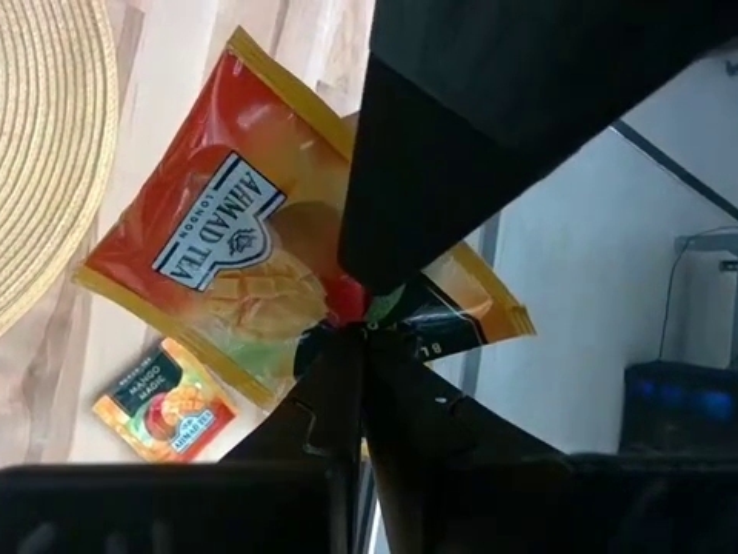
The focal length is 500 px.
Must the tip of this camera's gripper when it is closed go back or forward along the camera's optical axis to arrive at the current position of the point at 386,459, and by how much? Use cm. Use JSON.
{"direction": "back", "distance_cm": 2.6}

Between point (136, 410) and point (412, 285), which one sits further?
point (136, 410)

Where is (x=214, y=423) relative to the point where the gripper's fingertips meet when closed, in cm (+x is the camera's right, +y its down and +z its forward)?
(-10.5, 8.2, 22.3)

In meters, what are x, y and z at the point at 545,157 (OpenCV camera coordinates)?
(0.022, -0.015, 0.065)

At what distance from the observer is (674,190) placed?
8.839ft

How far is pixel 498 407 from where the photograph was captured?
6.128 ft

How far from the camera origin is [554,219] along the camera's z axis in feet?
6.782

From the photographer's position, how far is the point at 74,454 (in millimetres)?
285

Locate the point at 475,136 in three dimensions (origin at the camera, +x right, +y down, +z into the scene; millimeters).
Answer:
(14, -19, 68)

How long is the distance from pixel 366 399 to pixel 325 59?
360 millimetres

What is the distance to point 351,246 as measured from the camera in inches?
3.53

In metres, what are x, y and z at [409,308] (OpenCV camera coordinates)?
(0.008, 0.006, 0.100)

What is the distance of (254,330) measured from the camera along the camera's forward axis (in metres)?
0.102

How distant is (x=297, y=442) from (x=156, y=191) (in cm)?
5.2

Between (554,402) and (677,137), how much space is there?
161.1cm

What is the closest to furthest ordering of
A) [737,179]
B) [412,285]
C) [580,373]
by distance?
[412,285]
[580,373]
[737,179]

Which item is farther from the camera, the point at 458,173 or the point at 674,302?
the point at 674,302

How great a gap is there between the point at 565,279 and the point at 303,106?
7.191ft

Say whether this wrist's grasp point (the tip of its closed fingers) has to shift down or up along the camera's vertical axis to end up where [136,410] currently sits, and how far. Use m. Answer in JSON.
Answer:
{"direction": "down", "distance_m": 0.067}

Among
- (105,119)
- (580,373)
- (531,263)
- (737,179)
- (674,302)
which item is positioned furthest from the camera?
(737,179)

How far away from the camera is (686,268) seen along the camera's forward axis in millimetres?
2746

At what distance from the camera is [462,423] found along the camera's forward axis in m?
0.068

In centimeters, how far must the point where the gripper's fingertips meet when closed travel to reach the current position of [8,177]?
26.1

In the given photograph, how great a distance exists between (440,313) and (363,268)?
0.75 inches

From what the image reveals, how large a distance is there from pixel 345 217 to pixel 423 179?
1.8 cm

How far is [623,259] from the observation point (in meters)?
2.397

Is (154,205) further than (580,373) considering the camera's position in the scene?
No
